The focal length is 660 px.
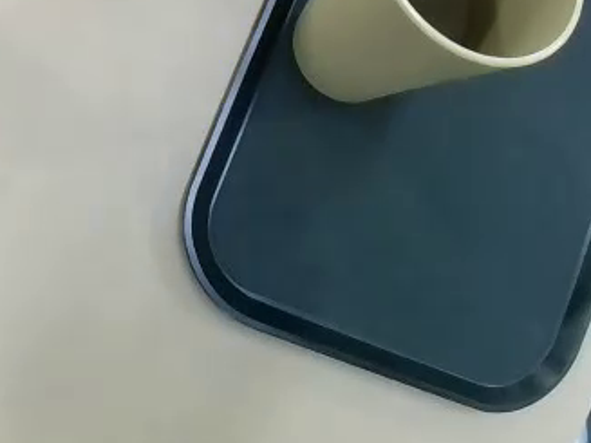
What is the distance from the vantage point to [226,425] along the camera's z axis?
345mm

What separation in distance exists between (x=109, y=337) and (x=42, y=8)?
178 millimetres

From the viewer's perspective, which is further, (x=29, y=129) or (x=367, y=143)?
(x=367, y=143)

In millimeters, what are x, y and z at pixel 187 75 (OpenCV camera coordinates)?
(-56, -78, 338)

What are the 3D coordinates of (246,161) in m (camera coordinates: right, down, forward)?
(-0.025, -0.031, 0.338)

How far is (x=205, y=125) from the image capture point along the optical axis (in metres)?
0.340

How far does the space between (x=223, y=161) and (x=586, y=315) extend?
9.82 inches

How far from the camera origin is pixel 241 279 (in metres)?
0.340

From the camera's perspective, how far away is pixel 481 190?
1.236 feet

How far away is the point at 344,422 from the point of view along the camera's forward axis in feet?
1.190

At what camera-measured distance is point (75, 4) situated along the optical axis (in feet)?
1.053

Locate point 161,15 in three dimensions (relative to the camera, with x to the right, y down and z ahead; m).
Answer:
(-0.069, -0.111, 0.334)

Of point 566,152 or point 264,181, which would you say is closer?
point 264,181

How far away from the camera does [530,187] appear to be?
0.387m

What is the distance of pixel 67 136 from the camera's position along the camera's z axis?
12.64 inches

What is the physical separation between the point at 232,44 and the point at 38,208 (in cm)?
13.4

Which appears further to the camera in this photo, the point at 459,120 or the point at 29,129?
the point at 459,120

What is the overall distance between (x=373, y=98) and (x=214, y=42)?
3.53 inches

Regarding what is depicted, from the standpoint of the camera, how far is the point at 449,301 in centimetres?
37.2

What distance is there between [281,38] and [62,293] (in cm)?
17.7

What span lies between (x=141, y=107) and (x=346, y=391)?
192 mm
